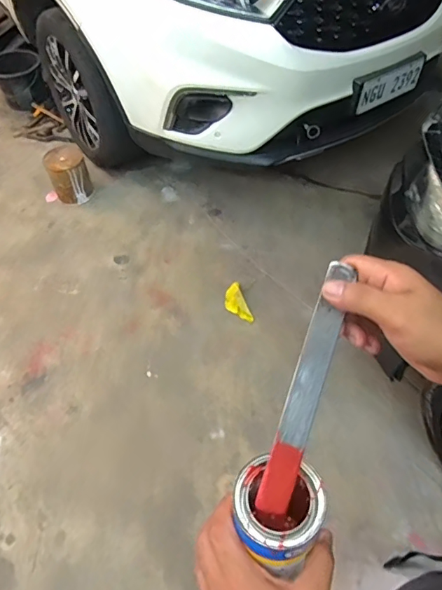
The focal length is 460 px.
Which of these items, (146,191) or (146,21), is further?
(146,191)

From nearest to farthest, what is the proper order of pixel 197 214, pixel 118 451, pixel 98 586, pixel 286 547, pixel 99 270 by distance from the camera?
pixel 286 547, pixel 98 586, pixel 118 451, pixel 99 270, pixel 197 214

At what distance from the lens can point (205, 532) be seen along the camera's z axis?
1.301ft

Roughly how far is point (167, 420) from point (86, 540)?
385 millimetres

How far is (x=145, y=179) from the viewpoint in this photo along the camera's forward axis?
233.3 cm

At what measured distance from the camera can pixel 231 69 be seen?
5.084ft

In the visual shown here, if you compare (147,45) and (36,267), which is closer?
(147,45)

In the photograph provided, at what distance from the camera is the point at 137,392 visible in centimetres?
161.4

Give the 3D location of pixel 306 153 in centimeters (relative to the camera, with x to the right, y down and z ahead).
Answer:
(34.9, -58.1, 182.2)

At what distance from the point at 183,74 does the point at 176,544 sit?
4.855 feet

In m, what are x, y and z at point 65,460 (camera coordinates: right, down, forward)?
(-0.476, 0.504, 1.511)

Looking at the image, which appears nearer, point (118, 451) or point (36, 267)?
point (118, 451)

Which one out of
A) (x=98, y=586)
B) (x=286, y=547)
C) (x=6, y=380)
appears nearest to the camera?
(x=286, y=547)

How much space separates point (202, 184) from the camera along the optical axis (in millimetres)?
2214

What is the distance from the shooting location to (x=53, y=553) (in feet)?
4.483

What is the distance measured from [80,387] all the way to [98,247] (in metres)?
0.616

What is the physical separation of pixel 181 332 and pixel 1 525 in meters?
0.761

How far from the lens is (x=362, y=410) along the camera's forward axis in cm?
145.9

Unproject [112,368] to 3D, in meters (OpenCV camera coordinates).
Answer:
(-0.373, 0.251, 1.658)

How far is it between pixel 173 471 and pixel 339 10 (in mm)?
1643

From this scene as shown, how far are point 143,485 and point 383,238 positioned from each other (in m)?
1.036

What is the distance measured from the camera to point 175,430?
5.046 feet

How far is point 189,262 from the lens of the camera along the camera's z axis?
193.0 cm
